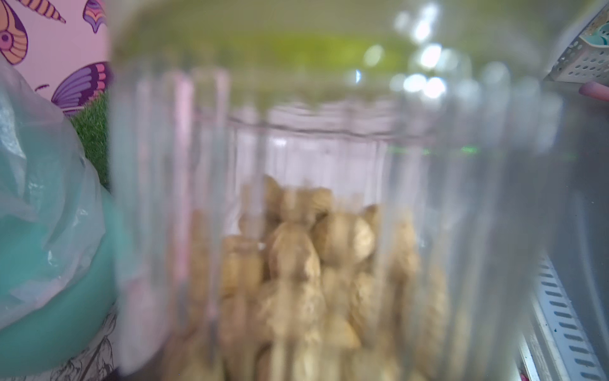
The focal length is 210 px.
What distance separates the point at [546, 328] from the point at [90, 356]?
1) 13 centimeters
2) 6 centimeters
3) 53 centimeters
4) 26 centimeters
3) 53 centimeters
What distance separates the point at [59, 146] from the point at [51, 194]?
1) 4 centimeters
2) 2 centimeters
3) 1 centimeter
1) 4 centimeters
What distance separates the point at [72, 178] from the point at [92, 209]?
1) 8 centimeters
2) 4 centimeters
2) 4 centimeters
Work out how far the point at [90, 356] is from the camera's viewpoint.
1) 11 centimeters
2) 25 centimeters
2) 25 centimeters
Farther one, the point at [546, 328] or the point at [51, 194]?
1) the point at [546, 328]
2) the point at [51, 194]
1) the point at [546, 328]
